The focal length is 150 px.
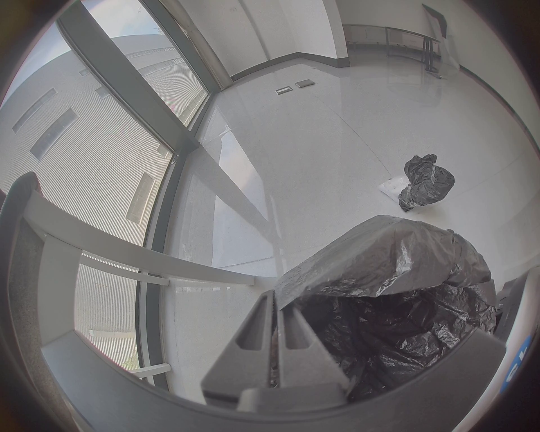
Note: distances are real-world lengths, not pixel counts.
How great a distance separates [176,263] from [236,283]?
158mm

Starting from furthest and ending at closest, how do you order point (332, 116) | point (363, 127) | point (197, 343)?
1. point (332, 116)
2. point (363, 127)
3. point (197, 343)

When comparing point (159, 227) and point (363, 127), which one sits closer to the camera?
point (363, 127)

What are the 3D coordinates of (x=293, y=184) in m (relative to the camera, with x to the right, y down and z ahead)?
(0.078, -0.103, 0.462)

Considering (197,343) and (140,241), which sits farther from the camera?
(140,241)

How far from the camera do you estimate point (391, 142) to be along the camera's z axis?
0.393 metres

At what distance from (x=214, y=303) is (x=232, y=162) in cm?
56.5

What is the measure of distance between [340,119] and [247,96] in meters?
0.985

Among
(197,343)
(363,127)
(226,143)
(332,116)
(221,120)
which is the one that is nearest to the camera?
(197,343)

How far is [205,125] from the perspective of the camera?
1.042m

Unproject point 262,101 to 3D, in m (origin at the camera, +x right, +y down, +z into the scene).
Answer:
(-0.050, -0.817, 0.873)

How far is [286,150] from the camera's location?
0.545m

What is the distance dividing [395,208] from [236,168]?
0.590 meters

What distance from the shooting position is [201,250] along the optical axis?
1.559ft

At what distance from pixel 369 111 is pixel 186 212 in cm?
96.1

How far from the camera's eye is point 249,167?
576 millimetres

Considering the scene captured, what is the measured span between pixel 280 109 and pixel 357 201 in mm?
707

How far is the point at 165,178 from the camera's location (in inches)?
28.31

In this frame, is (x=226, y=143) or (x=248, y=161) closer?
(x=248, y=161)

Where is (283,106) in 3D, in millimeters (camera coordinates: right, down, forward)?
(80, -651, 737)

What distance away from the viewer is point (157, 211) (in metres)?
0.585

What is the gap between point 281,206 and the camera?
441 mm

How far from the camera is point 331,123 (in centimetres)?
53.5
